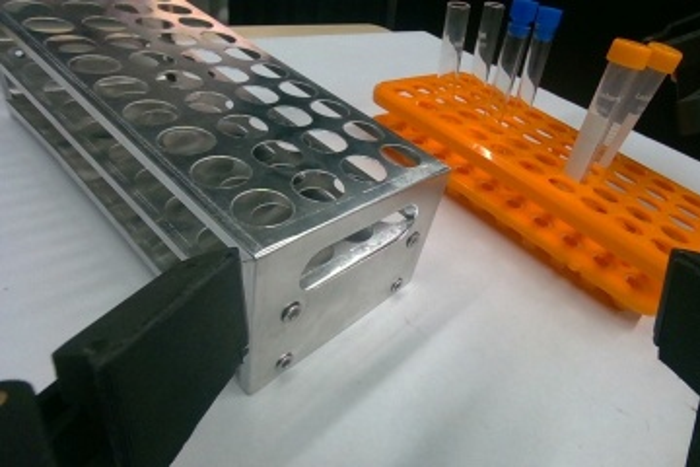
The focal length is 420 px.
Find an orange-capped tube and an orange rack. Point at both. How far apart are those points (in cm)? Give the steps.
Orange-capped tube: at (629, 53), depth ≈ 22.2 cm
Orange rack: at (605, 224), depth ≈ 23.6 cm
Offset in the image plane ≈ 9.1 cm
Depth offset = 23.6 - 22.2 = 1.4 cm
Straight-line distance = √(offset in the image plane² + depth offset²) = √(9.1² + 1.4²) = 9.2 cm
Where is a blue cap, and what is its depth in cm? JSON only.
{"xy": [522, 22], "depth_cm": 25.9}
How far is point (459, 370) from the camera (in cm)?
19.6
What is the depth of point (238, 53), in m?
0.23
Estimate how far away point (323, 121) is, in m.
0.19
